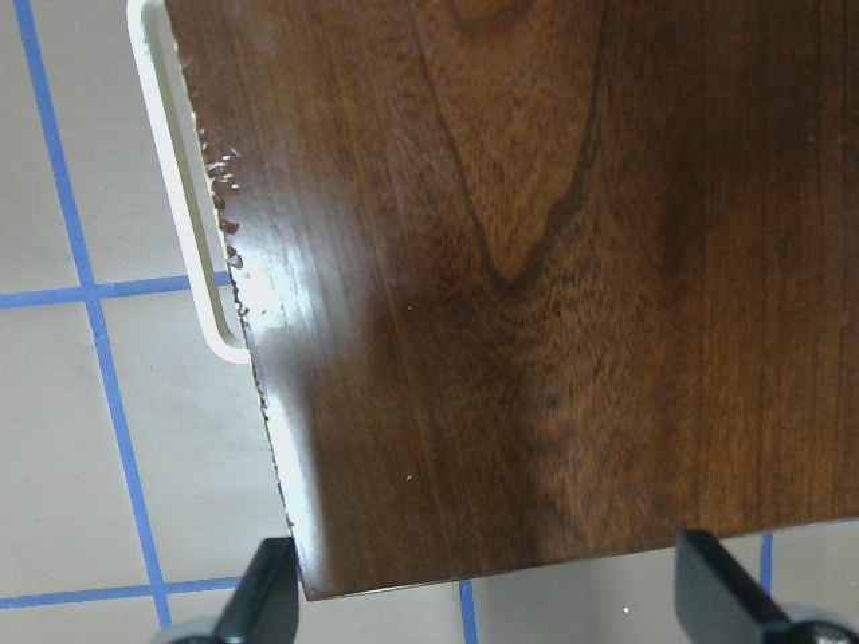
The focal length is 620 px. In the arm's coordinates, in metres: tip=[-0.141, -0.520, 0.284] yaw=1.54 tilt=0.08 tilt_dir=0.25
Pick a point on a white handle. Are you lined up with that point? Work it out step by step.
White handle: pixel (210, 309)
Spot straight below the gripper: (462, 434)
Offset right in the picture ≈ -0.110 m
Offset up in the picture ≈ 0.044 m
Picture right, in the arm's axes = (cos(yaw), sin(yaw)) = (cos(1.54), sin(1.54)) = (0.031, 1.000)
Picture up, in the arm's axes = (-sin(yaw), cos(yaw)) = (-1.000, 0.031)
Move = offset right × picture right + offset up × picture up = -0.110 × (0.031, 1.000) + 0.044 × (-1.000, 0.031) = (-0.047, -0.109) m
Target = tip + move = (-0.141, -0.520) + (-0.047, -0.109) = (-0.188, -0.629) m
Distance to move = √((-0.047)² + (-0.109)²) = 0.119 m
Lined up (within 0.02 m)? 0.119 ≥ 0.02, so no
